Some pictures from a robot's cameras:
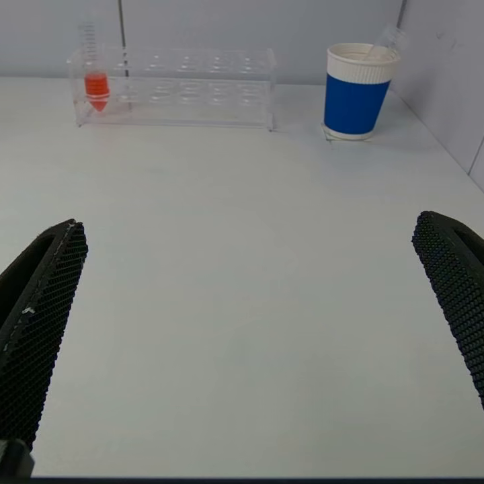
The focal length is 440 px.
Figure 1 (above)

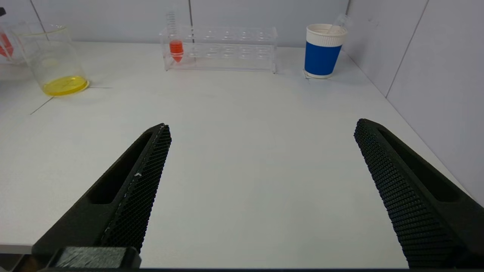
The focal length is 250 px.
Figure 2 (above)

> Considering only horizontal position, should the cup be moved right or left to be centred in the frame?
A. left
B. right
A.
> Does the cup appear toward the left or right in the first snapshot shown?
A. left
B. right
B.
